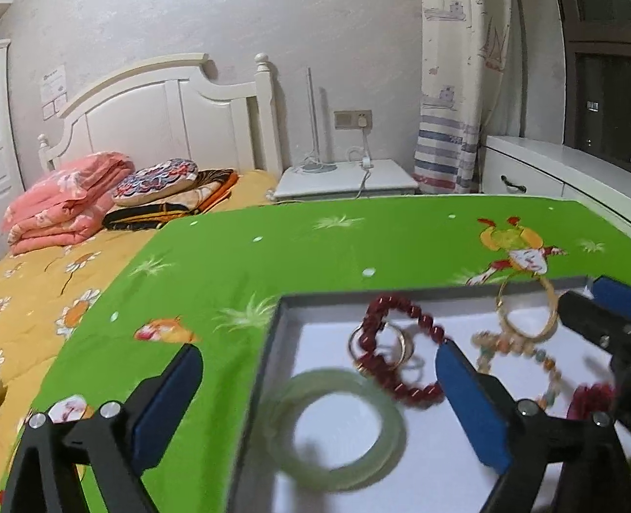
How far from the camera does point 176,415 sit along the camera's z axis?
0.081 meters

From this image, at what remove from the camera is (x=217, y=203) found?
1060 millimetres

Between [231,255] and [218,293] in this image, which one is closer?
[218,293]

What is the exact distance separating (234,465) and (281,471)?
0.117ft

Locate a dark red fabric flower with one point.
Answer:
(591,397)

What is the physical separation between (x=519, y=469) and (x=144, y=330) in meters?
0.294

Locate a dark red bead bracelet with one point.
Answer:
[418, 390]

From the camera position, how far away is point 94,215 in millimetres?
998

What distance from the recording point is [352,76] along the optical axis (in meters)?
1.183

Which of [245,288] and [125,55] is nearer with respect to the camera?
[245,288]

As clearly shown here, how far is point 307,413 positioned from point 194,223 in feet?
1.276

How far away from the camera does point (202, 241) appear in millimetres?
401

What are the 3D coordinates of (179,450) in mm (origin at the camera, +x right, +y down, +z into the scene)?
(-87, 122, 147)

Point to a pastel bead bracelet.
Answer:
(520, 349)

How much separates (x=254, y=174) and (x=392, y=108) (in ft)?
2.322

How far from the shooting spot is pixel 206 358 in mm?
216

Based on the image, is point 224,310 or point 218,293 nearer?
point 224,310

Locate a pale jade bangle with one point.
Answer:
[279,431]

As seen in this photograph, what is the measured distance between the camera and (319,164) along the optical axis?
1354mm

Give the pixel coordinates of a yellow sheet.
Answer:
[28,305]

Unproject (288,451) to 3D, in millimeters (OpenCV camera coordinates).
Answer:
(-14, 102, 133)

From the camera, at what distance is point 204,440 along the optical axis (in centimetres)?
15.5
